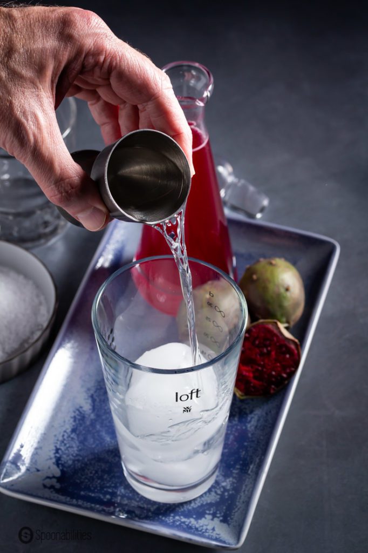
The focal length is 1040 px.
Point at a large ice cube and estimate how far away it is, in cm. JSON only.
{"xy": [169, 395], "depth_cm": 56.9}
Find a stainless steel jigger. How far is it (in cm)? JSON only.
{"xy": [138, 176], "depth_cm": 59.8}
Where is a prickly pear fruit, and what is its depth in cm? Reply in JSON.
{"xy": [266, 359], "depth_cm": 66.5}
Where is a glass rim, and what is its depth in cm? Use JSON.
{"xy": [167, 371], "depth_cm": 53.2}
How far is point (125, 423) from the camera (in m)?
0.595
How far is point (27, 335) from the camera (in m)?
0.708
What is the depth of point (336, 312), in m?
0.740
